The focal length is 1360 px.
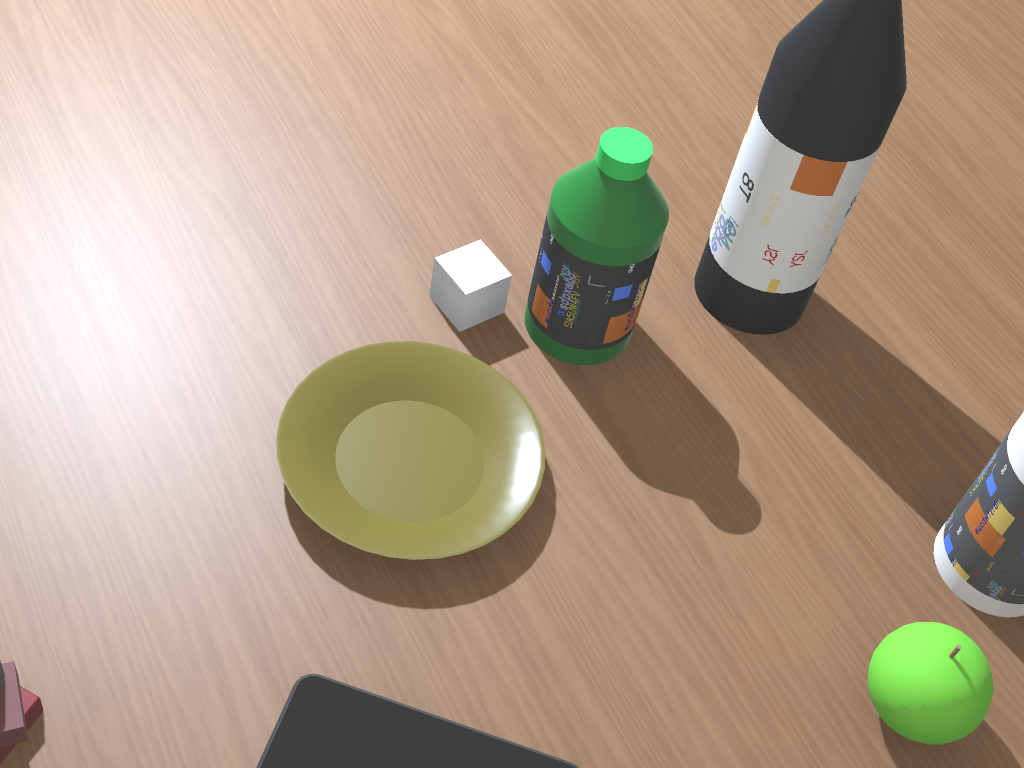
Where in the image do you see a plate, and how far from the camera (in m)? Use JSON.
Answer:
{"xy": [410, 450], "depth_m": 0.782}

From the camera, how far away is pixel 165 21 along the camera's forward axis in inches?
39.30

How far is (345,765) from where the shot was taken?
65.4cm

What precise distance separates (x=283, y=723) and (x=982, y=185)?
66.0 cm

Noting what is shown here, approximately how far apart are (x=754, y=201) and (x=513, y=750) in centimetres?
35.3

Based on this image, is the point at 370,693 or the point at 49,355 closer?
the point at 370,693

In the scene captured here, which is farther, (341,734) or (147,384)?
(147,384)

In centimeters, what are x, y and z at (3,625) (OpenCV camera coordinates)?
(-25.6, 12.1, 68.3)

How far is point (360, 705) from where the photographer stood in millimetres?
675

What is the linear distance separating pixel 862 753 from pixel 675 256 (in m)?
0.358

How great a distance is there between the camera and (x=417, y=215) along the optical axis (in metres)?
0.909

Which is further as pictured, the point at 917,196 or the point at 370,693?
the point at 917,196

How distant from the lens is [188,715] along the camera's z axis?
668mm

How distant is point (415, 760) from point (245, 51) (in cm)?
55.7

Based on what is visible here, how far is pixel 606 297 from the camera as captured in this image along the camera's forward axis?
31.44 inches

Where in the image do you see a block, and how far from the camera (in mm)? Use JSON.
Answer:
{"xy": [470, 285], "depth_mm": 828}

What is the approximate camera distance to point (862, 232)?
0.962m

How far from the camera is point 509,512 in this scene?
2.458 feet

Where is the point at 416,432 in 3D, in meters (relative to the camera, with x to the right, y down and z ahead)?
(-0.056, 0.028, 0.791)
